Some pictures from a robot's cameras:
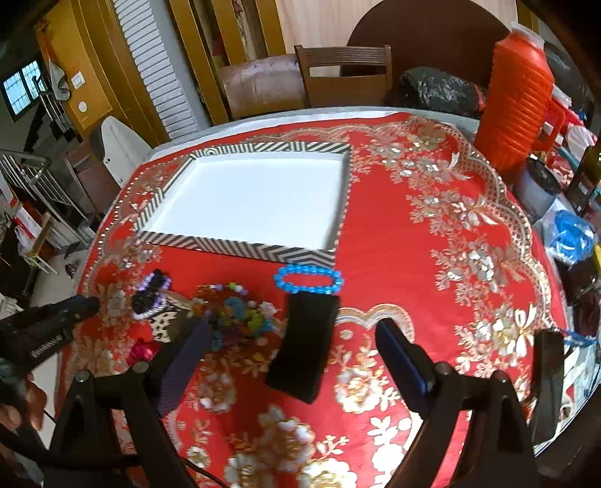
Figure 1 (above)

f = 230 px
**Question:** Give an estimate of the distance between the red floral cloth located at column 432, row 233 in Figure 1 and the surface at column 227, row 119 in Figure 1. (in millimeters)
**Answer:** 1097 mm

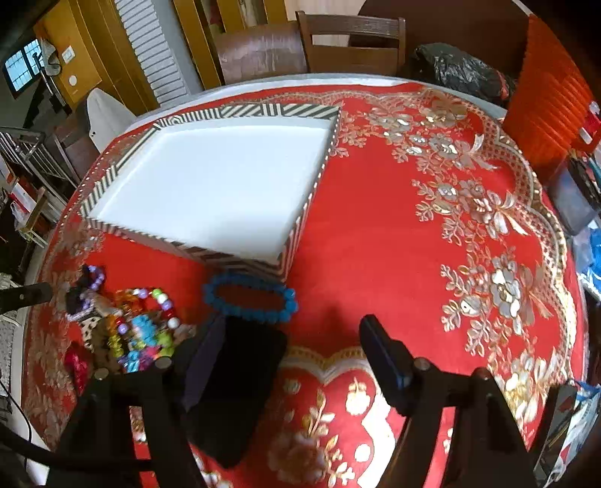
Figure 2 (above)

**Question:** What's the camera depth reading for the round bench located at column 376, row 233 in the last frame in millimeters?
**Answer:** 192 mm

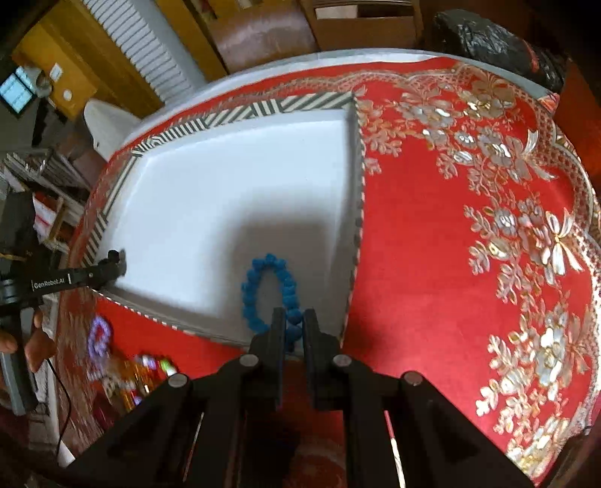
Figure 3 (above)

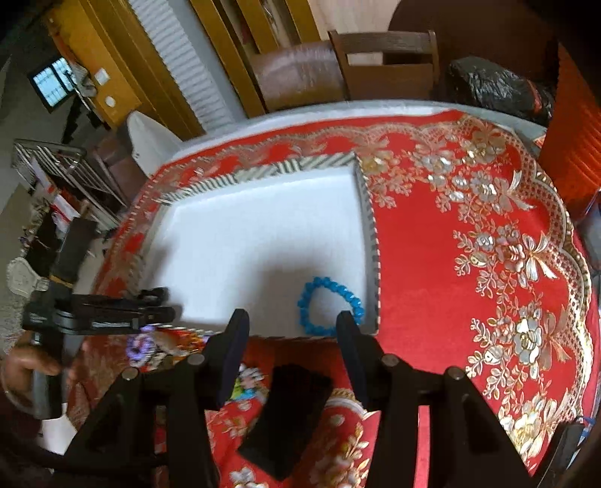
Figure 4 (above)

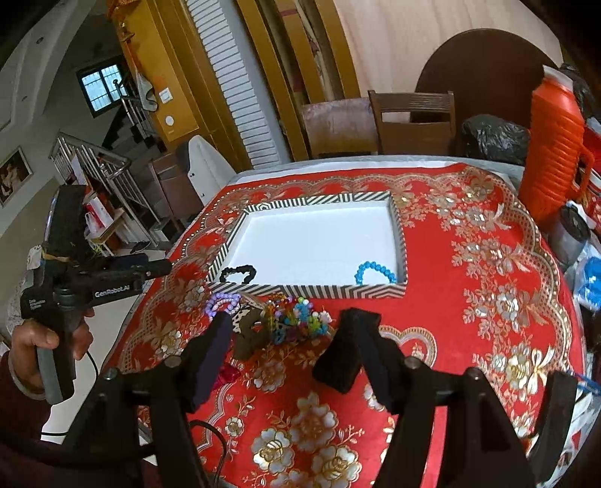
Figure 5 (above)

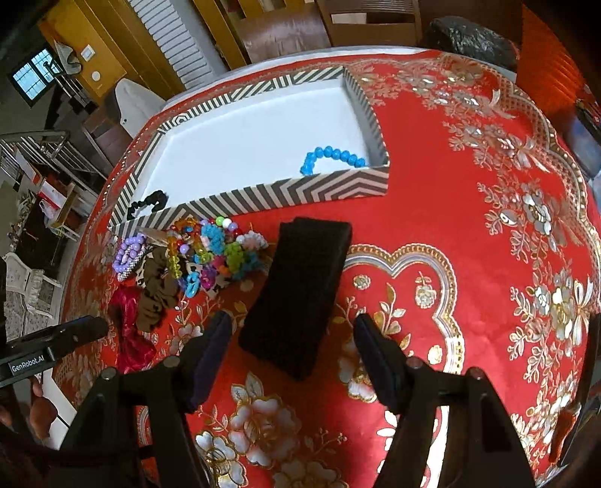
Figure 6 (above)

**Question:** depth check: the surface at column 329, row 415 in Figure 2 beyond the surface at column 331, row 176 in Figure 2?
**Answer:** no

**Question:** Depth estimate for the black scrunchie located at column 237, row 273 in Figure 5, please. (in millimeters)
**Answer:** 426 mm

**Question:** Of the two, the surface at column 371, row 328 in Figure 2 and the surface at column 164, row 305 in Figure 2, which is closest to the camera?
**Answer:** the surface at column 371, row 328 in Figure 2

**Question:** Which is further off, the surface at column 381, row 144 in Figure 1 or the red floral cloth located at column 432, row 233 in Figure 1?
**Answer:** the surface at column 381, row 144 in Figure 1

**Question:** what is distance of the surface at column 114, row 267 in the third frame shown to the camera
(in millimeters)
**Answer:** 210 mm

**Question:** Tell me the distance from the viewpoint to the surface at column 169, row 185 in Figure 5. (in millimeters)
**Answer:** 1133 mm

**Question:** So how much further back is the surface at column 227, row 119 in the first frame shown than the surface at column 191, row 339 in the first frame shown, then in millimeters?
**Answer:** 891 mm

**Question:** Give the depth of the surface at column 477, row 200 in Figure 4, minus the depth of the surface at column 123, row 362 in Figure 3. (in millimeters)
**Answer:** 47 mm

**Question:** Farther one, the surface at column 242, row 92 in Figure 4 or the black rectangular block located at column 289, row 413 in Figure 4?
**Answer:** the surface at column 242, row 92 in Figure 4

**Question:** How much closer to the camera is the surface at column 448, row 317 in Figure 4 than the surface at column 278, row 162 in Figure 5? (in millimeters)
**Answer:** 1097 mm

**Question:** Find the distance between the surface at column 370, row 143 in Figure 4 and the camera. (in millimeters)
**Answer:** 331 mm

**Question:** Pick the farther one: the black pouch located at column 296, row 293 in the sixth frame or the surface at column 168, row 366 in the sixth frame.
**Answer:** the black pouch located at column 296, row 293 in the sixth frame

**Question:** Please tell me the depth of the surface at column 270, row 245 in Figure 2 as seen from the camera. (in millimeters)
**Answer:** 196 mm

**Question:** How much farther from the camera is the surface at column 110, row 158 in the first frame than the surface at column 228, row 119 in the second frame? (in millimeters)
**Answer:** 428 mm

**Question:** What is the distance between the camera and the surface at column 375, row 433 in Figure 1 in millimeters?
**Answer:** 162 mm

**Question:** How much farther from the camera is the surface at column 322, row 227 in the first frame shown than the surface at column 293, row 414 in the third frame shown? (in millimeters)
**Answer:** 172 mm

